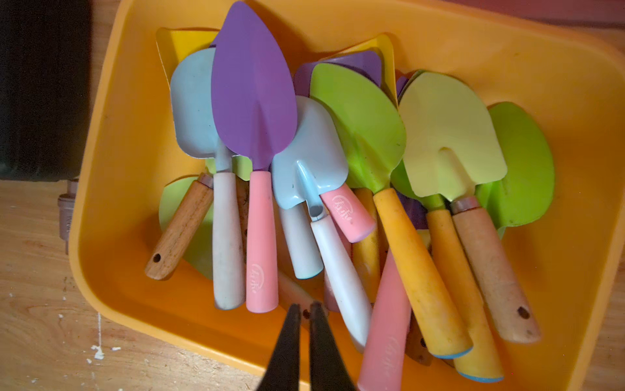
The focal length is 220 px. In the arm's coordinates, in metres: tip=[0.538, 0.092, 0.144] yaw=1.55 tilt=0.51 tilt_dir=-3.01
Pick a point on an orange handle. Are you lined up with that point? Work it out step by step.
Orange handle: at (439, 319)
Spot straight below the gripper: (307, 315)
Error right in the picture ≈ 0.075 m
Error up in the picture ≈ -0.018 m
Picture right, in the arm's axes = (cos(yaw), sin(yaw)) = (cos(1.55), sin(1.55)) = (0.021, 1.000)
Picture up, in the arm's axes = (-sin(yaw), cos(yaw)) = (-1.000, 0.021)
Move = error right × picture right + error up × picture up = 0.075 × (0.021, 1.000) + (-0.018) × (-1.000, 0.021) = (0.020, 0.075) m
Target = tip + move = (0.538, 0.092) + (0.020, 0.075) = (0.558, 0.167) m
Distance to move = √(0.020² + 0.075²) = 0.078 m
Lined up (within 0.02 m)? 0.078 ≥ 0.02, so no
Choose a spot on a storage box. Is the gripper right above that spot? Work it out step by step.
Storage box: at (548, 68)
Spot straight below the gripper: (307, 315)
Error right in the picture ≈ 0.156 m
Error up in the picture ≈ 0.129 m
Picture right, in the arm's axes = (cos(yaw), sin(yaw)) = (cos(1.55), sin(1.55)) = (0.021, 1.000)
Picture up, in the arm's axes = (-sin(yaw), cos(yaw)) = (-1.000, 0.021)
Move = error right × picture right + error up × picture up = 0.156 × (0.021, 1.000) + 0.129 × (-1.000, 0.021) = (-0.126, 0.159) m
Target = tip + move = (0.538, 0.092) + (-0.126, 0.159) = (0.412, 0.251) m
Distance to move = √((-0.126)² + 0.159²) = 0.203 m
Lined up (within 0.02 m)? 0.203 ≥ 0.02, so no
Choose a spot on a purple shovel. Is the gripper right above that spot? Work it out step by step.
Purple shovel: at (255, 108)
Spot straight below the gripper: (307, 315)
Error right in the picture ≈ -0.043 m
Error up in the picture ≈ 0.110 m
Picture right, in the arm's axes = (cos(yaw), sin(yaw)) = (cos(1.55), sin(1.55)) = (0.021, 1.000)
Picture up, in the arm's axes = (-sin(yaw), cos(yaw)) = (-1.000, 0.021)
Move = error right × picture right + error up × picture up = -0.043 × (0.021, 1.000) + 0.110 × (-1.000, 0.021) = (-0.111, -0.041) m
Target = tip + move = (0.538, 0.092) + (-0.111, -0.041) = (0.427, 0.051) m
Distance to move = √((-0.111)² + (-0.041)²) = 0.118 m
Lined up (within 0.02 m)? 0.118 ≥ 0.02, so no
